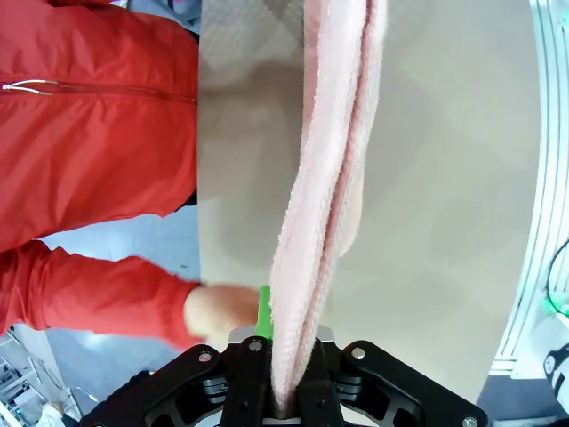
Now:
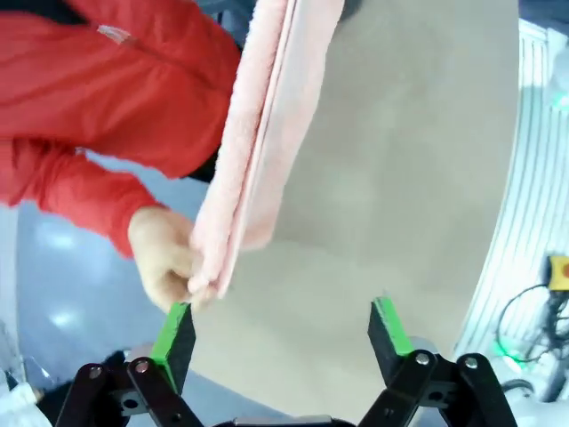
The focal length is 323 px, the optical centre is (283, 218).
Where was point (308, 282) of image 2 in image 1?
[333, 286]
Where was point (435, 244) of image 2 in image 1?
[473, 216]
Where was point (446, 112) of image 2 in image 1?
[458, 52]
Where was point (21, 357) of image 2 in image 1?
[68, 389]
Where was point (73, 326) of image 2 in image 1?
[107, 347]
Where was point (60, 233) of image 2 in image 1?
hidden
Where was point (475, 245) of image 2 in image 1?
[518, 208]
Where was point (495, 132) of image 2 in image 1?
[519, 68]
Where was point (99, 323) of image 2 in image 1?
[131, 339]
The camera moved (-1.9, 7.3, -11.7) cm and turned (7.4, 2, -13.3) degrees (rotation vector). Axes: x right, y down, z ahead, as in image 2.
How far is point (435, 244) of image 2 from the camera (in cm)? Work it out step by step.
Same point in image 1: (473, 216)
Lens distortion: too large to triangulate
Depth by eye ≈ 57.0 cm
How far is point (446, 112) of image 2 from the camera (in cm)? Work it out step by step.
Same point in image 1: (458, 52)
Lens distortion: too large to triangulate
Depth by eye ≈ 55.4 cm
